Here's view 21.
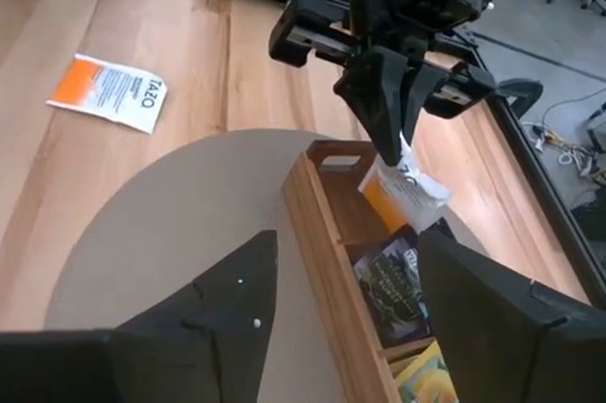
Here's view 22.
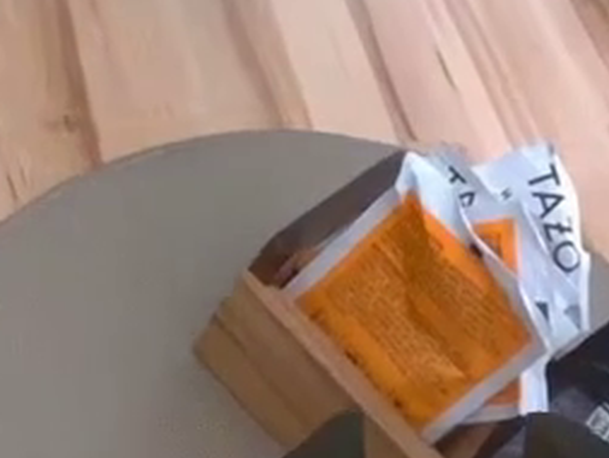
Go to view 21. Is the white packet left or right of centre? left
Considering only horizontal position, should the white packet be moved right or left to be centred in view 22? left
